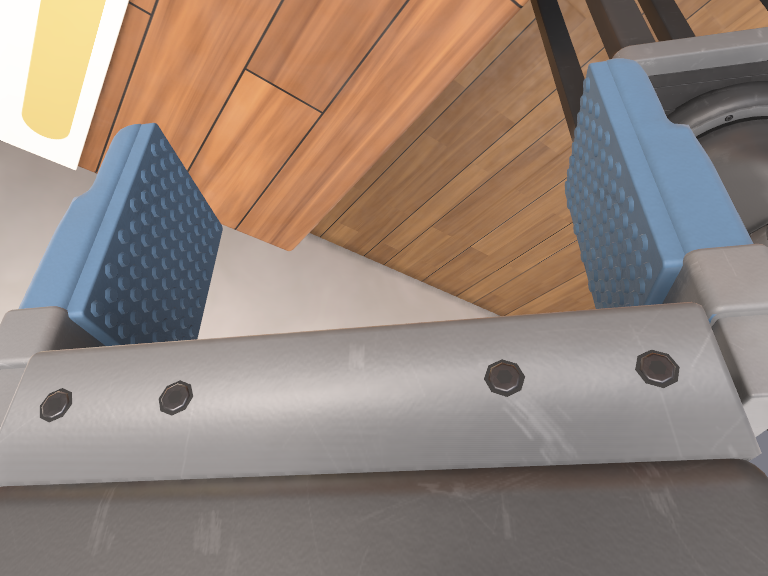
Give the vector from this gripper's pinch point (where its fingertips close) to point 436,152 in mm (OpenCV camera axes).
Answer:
(166, -392, 1481)

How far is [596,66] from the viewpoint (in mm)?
104

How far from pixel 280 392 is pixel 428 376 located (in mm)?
19

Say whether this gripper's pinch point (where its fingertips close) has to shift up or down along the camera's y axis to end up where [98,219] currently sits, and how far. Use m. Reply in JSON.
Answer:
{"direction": "down", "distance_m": 0.019}

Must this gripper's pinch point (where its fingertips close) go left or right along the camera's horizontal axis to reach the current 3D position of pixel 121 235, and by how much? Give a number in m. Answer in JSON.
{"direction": "left", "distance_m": 0.049}

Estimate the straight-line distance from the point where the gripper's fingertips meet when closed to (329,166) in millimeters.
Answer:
510

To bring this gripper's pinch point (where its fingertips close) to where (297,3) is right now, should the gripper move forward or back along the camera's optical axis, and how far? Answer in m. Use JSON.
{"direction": "forward", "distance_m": 0.332}

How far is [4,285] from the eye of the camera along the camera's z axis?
4.082 ft

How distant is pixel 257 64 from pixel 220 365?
50.7 cm

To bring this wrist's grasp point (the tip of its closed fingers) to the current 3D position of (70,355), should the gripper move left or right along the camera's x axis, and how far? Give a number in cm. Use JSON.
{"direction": "left", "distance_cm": 4.4}

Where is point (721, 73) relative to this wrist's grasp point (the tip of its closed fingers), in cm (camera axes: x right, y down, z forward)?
(24.6, -12.3, 24.4)

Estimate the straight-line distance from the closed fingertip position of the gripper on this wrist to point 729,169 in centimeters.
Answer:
34.8

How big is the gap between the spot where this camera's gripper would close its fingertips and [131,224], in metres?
0.06

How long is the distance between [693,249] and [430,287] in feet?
7.06

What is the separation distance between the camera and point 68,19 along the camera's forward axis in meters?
0.47

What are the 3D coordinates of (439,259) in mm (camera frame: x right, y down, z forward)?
(224, -115, 2071)

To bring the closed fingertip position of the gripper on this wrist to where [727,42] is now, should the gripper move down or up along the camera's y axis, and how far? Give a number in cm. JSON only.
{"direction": "up", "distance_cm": 14.0}

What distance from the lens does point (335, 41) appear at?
0.49 meters

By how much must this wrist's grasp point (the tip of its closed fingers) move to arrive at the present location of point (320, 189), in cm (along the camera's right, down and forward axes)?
(-7.8, -9.3, 52.6)

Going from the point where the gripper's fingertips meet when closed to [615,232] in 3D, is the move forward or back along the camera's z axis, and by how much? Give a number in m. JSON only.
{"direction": "back", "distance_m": 0.032}
